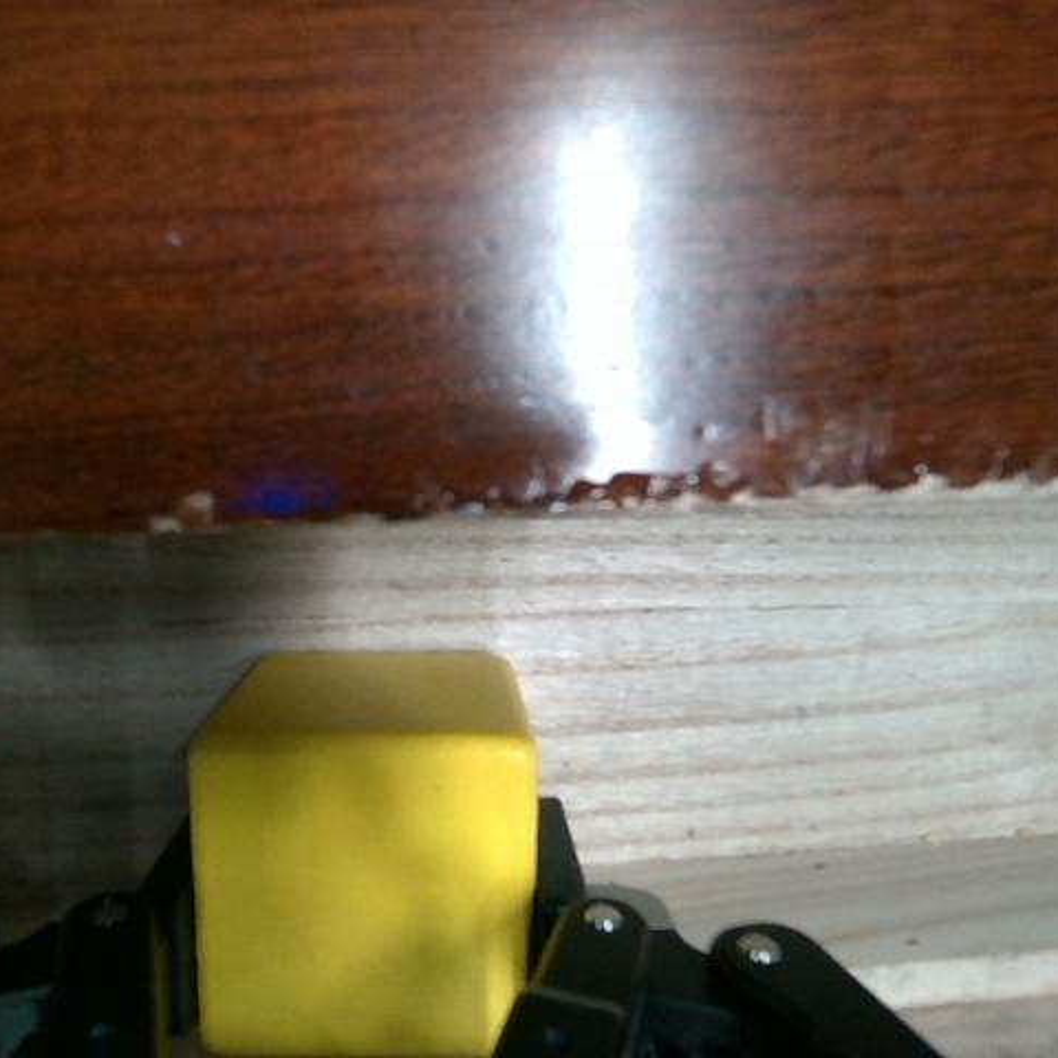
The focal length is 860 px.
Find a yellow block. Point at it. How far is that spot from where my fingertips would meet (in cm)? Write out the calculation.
Where the fingertips would meet: pixel (385, 842), depth ≈ 16.4 cm
Yellow block: pixel (364, 794), depth ≈ 12.1 cm
Ahead = object depth - fingertip depth = 12.1 - 16.4 = -4.3 cm
Right of the fingertips ≈ 0.0 cm
Down from the fingertips ≈ -2.3 cm
Total distance = sqrt(ahead^2 + right^2 + down^2) = sqrt((-4.3)^2 + 0.0^2 + (-2.3)^2) = 4.9 cm
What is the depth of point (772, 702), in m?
0.181
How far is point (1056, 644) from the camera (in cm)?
18.8
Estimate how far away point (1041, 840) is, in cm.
19.0
